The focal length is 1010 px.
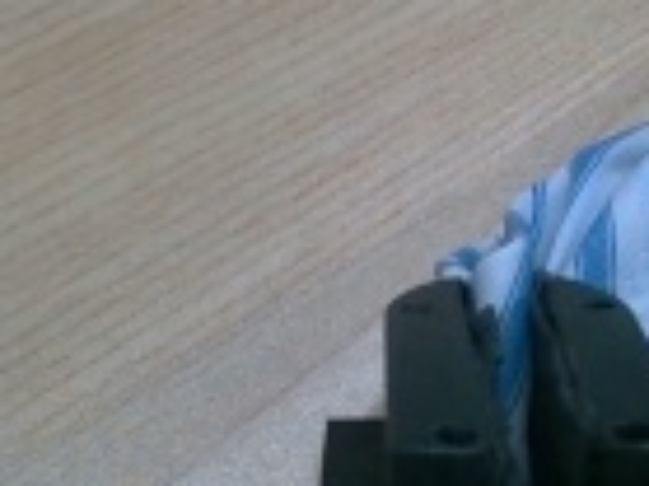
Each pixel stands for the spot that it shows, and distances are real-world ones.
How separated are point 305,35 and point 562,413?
0.234 ft

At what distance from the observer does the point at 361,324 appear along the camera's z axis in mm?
116

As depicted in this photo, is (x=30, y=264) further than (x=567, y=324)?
Yes

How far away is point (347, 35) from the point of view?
0.133m

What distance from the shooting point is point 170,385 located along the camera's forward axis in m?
0.112

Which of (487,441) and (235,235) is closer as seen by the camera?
(487,441)

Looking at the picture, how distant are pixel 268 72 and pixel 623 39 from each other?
47 mm

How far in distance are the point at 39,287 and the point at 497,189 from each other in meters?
0.055

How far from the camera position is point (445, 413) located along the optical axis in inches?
3.01

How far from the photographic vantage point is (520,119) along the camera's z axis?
12.8 centimetres

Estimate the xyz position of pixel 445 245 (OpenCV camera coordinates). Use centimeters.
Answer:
(1.5, 0.0, 12.0)

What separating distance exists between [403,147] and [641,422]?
61mm

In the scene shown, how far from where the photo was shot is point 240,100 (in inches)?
5.04

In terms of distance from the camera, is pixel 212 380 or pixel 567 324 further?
pixel 212 380

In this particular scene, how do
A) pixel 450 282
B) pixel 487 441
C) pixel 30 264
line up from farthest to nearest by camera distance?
pixel 30 264 → pixel 450 282 → pixel 487 441

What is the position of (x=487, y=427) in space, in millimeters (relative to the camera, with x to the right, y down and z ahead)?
(12, 14, 74)

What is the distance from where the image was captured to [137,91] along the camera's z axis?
0.421 feet

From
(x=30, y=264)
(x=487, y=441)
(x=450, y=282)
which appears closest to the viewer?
(x=487, y=441)

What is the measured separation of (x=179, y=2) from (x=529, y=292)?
0.215ft

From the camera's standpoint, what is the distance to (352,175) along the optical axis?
12.4 centimetres

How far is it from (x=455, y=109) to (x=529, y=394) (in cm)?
4.9

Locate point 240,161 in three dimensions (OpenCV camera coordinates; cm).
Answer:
(-1.0, -1.0, 12.4)

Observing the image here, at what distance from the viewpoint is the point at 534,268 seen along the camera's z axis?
0.095 m
